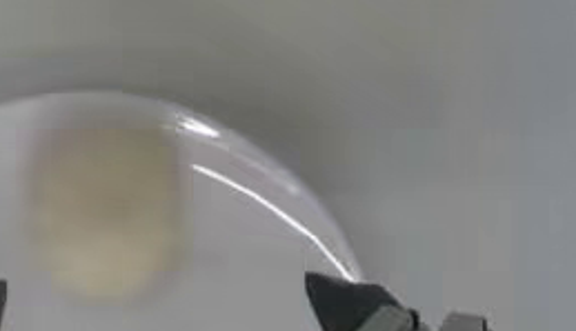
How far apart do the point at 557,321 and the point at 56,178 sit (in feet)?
0.969

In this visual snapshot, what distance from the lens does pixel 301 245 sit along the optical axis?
0.388 metres

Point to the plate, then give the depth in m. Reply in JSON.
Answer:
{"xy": [279, 203], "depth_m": 0.382}

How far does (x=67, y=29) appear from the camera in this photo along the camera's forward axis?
1.212 feet

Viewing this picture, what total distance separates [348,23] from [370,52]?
0.068ft

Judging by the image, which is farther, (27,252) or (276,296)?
(276,296)

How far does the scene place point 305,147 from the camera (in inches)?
16.26

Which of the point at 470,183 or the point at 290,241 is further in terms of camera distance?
the point at 470,183

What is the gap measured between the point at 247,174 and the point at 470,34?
168mm

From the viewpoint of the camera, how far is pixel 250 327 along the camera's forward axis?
0.388 m

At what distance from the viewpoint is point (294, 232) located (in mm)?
387

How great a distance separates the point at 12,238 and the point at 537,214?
0.297m

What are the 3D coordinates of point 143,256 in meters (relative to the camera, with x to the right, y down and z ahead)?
(-0.073, 0.046, 0.367)

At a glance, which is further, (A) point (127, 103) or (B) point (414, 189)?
(B) point (414, 189)

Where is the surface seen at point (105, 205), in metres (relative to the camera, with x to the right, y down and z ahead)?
(-0.091, 0.020, 0.357)

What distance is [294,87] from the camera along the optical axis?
41.3 cm

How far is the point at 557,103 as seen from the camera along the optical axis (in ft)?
1.543

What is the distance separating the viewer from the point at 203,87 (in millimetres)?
394
